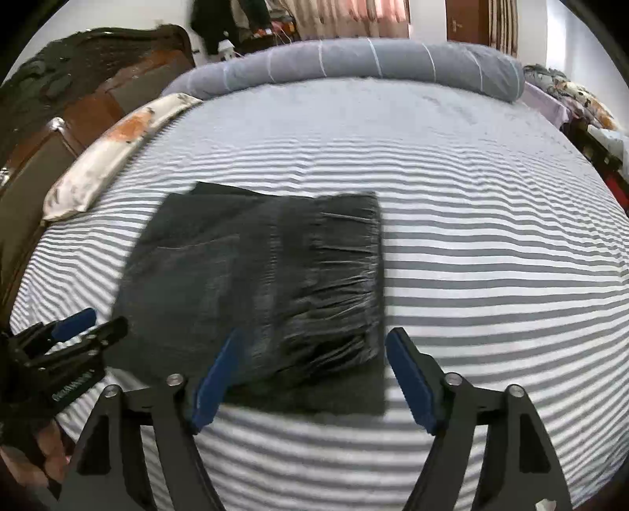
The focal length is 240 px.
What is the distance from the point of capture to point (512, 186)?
10.19 inches

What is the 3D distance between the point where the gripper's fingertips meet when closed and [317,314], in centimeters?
3.4

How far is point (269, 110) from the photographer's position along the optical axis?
497 mm

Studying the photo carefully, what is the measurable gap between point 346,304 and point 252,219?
0.426 feet

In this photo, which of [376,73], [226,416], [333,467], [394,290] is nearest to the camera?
[333,467]

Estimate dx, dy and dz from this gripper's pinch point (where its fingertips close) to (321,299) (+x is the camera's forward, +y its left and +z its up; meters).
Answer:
(0.040, -0.005, 0.013)

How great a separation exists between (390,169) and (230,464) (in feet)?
1.224

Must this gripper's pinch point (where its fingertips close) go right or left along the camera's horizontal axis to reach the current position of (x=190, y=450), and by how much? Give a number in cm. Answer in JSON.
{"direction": "left", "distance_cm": 3.3}

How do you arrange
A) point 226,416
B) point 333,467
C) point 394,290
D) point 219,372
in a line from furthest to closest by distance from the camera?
1. point 394,290
2. point 226,416
3. point 333,467
4. point 219,372

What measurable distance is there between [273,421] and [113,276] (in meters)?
0.295

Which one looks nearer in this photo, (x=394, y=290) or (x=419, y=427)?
(x=419, y=427)

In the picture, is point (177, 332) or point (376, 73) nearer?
point (177, 332)

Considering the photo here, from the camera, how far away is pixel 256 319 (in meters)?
0.182

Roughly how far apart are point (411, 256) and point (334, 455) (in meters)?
0.187

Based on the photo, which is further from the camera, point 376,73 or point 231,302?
point 376,73

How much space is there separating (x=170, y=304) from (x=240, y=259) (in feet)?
0.267

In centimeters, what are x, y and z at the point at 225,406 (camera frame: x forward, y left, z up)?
(16.6, 7.2, -11.6)

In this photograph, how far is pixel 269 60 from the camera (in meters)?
0.641

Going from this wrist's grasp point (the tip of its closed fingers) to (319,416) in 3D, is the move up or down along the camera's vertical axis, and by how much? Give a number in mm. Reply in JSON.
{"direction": "down", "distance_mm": 76}

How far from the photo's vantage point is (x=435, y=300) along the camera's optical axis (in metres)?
0.193

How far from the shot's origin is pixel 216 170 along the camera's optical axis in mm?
357

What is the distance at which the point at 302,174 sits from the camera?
1.024 ft

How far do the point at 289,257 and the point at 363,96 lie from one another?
1.765ft

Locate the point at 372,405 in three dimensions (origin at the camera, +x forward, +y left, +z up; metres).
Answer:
(0.155, -0.044, -0.104)

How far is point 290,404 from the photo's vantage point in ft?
0.538

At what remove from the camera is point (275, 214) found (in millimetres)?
220

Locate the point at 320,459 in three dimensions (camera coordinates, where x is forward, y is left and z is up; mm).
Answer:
(138, -6, -143)
